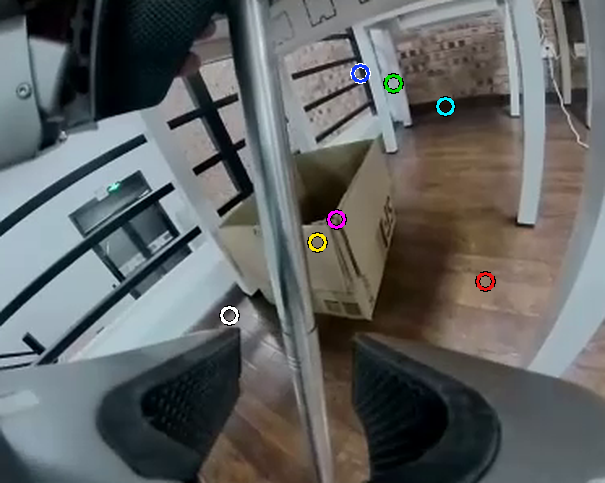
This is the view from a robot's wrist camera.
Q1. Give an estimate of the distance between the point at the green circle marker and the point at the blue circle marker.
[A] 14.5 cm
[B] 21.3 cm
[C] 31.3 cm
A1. C

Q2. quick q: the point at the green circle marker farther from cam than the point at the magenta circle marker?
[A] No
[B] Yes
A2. B

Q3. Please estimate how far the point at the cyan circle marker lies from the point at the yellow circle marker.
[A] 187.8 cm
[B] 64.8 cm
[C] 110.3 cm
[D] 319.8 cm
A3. A

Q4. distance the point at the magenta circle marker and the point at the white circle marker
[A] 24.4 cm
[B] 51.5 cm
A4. B

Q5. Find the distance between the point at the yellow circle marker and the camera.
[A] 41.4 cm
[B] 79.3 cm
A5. A

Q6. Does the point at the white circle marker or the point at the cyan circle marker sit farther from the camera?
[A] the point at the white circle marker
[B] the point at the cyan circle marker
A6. B

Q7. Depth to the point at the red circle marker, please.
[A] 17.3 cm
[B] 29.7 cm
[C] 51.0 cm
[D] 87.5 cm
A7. C

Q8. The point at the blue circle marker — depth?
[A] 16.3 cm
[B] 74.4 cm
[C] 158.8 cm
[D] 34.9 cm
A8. C

